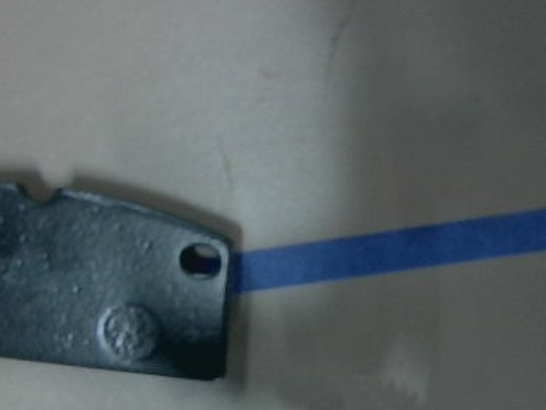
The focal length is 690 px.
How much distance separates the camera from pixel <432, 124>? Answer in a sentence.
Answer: In camera coordinates, pixel <432, 124> has a depth of 153 millimeters.
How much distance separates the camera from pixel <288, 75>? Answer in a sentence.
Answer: In camera coordinates, pixel <288, 75> has a depth of 155 millimeters.
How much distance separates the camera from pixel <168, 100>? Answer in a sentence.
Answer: In camera coordinates, pixel <168, 100> has a depth of 159 millimeters.
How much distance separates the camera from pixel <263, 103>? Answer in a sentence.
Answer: In camera coordinates, pixel <263, 103> has a depth of 157 millimeters.
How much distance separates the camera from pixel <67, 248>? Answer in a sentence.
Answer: In camera coordinates, pixel <67, 248> has a depth of 157 millimeters.
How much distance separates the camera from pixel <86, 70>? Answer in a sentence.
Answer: In camera coordinates, pixel <86, 70> has a depth of 160 millimeters.
